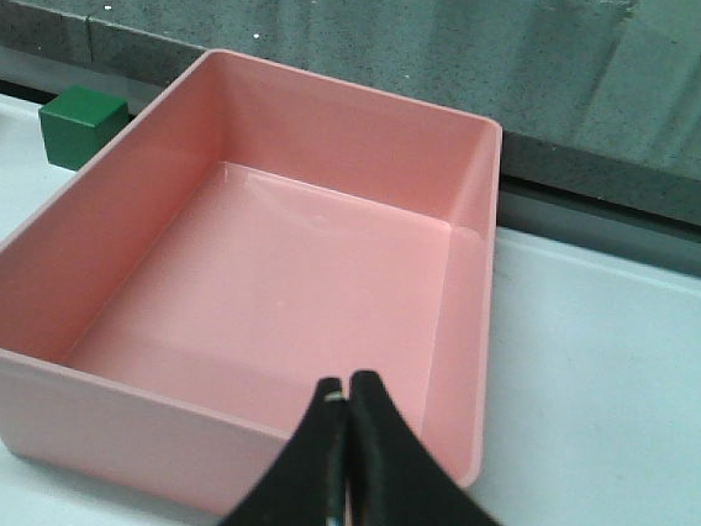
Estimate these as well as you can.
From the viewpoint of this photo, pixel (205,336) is 40 cm away.
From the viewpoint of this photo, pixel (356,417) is 9 cm away.
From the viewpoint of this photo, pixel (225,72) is 49 cm away.
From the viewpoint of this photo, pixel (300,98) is 49 cm away.
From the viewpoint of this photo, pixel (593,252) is 55 cm away.
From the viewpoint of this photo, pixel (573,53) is 65 cm away.
